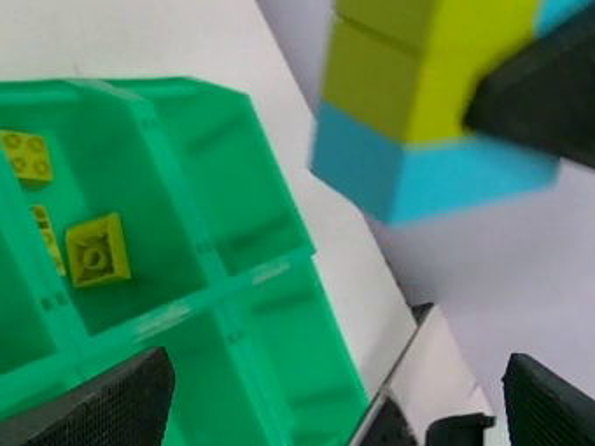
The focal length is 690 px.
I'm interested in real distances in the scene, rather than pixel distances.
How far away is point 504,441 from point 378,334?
0.779 feet

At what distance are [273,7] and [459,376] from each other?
50.9cm

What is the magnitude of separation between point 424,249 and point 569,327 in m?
0.203

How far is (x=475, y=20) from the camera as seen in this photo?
137mm

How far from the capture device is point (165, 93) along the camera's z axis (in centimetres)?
54.9

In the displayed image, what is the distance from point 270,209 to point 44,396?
259 millimetres

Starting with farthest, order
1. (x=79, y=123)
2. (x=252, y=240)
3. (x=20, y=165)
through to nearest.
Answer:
(x=252, y=240) → (x=79, y=123) → (x=20, y=165)

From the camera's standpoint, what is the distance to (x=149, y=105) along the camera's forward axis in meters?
0.477

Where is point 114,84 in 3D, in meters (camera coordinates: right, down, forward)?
(-0.131, -0.099, 0.520)

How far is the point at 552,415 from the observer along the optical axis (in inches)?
4.26

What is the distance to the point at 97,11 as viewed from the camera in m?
0.582

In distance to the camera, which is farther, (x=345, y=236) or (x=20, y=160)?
(x=345, y=236)

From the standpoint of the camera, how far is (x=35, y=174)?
0.455m

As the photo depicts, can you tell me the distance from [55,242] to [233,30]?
0.355 m

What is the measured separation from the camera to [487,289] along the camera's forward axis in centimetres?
83.2

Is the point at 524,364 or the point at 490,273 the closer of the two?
the point at 524,364

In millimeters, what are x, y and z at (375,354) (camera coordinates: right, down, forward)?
(87, 146, 750)

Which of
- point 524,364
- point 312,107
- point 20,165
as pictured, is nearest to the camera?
point 524,364

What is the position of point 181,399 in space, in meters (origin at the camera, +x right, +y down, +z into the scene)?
(-0.083, 0.128, 0.495)

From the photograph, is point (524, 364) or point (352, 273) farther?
point (352, 273)

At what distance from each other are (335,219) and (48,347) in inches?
17.87

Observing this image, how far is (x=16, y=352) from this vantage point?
0.373m

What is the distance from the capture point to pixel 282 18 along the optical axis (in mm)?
803
